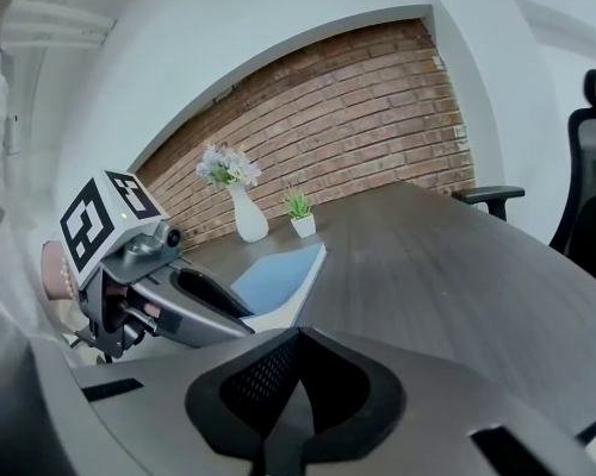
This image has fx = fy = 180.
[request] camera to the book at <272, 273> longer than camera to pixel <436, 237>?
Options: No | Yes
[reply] Yes
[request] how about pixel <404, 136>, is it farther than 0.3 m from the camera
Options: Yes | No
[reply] Yes
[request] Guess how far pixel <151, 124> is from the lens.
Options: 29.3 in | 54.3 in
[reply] 29.3 in
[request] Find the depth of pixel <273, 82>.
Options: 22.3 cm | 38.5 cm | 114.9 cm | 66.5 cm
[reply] 66.5 cm
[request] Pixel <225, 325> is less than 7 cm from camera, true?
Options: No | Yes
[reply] No
